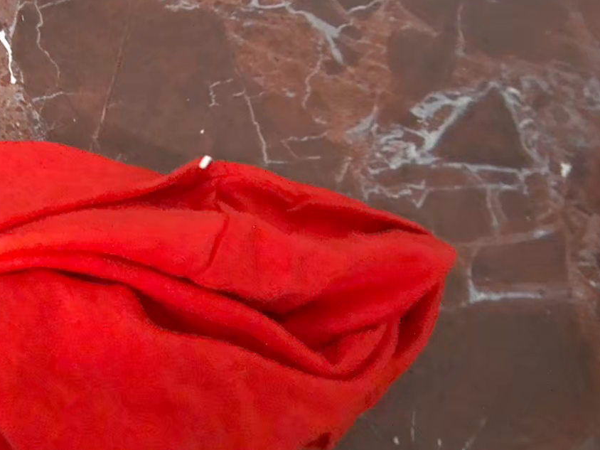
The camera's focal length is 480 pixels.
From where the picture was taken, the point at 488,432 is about 22.3 centimeters away.
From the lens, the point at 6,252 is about 10.1 centimeters away.
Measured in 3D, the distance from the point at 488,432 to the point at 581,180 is 11.9 centimeters.
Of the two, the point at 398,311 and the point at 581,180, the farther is the point at 581,180.
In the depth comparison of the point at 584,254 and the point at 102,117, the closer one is the point at 102,117.
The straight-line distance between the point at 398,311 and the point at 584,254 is 12.1 centimeters.
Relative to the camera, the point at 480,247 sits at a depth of 24.7 centimeters.
